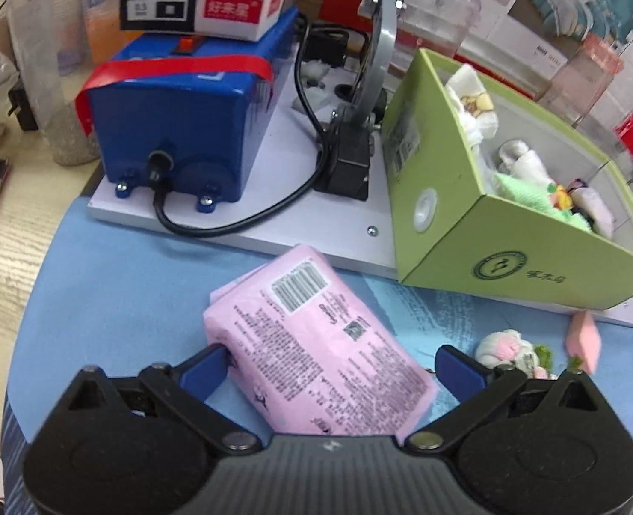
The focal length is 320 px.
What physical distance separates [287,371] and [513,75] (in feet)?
1.204

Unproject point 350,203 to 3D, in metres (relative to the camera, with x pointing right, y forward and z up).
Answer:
(0.023, 0.212, 0.036)

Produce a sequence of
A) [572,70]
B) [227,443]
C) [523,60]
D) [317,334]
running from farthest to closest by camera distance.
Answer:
[523,60], [572,70], [317,334], [227,443]

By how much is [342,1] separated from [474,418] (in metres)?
0.403

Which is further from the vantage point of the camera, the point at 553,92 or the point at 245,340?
the point at 553,92

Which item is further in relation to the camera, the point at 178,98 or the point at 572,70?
the point at 572,70

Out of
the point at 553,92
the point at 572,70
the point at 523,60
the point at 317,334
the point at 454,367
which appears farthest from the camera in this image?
the point at 523,60

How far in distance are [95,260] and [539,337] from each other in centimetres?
33.7

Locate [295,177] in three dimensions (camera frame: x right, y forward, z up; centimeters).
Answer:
(-1.4, 21.3, 5.5)

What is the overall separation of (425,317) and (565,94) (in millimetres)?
283

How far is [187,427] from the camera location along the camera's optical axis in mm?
64

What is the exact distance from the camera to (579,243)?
0.137 m

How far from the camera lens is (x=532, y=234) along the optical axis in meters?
0.135

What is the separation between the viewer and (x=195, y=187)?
182 millimetres

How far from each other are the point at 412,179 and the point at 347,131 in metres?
0.056

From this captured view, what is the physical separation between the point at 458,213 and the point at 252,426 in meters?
0.146

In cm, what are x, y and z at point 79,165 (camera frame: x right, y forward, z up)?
(-20.1, 20.6, 8.0)

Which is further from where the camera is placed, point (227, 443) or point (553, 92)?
point (553, 92)

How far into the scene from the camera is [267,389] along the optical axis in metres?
0.121

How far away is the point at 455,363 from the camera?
11.3 cm

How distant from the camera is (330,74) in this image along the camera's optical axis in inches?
11.69

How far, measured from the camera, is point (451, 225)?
137 millimetres

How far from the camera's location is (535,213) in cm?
12.1
